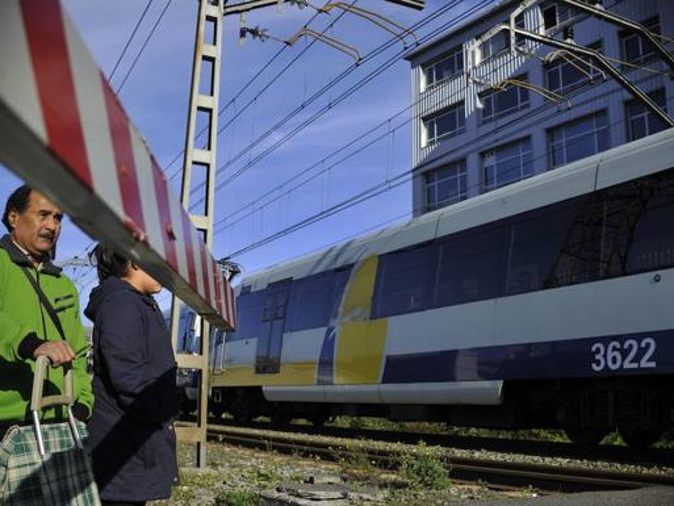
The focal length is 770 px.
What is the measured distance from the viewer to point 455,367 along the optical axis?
10825 millimetres

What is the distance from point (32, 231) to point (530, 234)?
8394 mm

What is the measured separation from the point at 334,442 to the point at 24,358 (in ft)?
33.2

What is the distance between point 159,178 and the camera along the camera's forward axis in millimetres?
1795

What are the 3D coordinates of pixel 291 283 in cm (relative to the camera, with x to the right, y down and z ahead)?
(-95, 63, 1596)

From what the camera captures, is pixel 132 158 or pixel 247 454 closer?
pixel 132 158

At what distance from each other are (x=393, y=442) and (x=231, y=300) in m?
10.6

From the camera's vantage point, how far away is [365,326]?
13.0 m

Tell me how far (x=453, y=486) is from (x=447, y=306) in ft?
13.3

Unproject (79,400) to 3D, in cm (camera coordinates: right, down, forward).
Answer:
(-84, 48, 249)

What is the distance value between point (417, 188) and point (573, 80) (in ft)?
33.5

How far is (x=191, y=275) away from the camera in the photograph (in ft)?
6.76

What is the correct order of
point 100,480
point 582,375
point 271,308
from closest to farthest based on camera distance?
point 100,480
point 582,375
point 271,308

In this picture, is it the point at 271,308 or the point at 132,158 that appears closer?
the point at 132,158

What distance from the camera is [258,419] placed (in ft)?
78.8

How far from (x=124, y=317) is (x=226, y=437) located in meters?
11.5

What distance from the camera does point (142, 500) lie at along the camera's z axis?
2.66 metres

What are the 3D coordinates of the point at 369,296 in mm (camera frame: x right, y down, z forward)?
(560, 740, 13151)

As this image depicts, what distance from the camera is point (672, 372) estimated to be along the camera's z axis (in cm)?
798

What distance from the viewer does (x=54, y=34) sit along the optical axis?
1170 mm

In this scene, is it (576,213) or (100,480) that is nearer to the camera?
(100,480)

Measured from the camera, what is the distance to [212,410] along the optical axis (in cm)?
2174

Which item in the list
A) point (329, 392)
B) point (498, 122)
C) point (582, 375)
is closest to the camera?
point (582, 375)
